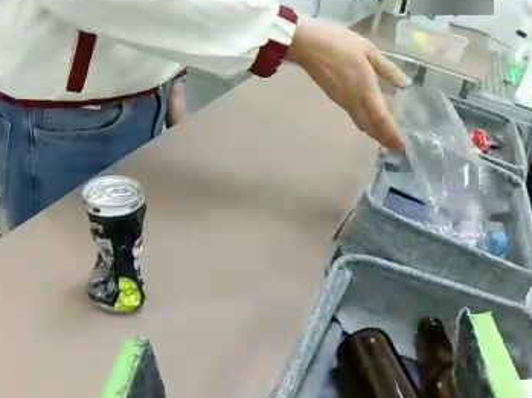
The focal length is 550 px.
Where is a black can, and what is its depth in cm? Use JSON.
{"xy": [116, 243], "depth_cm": 48.9}
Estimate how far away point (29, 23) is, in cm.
66.4
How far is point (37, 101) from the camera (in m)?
0.73
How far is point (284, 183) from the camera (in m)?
0.80
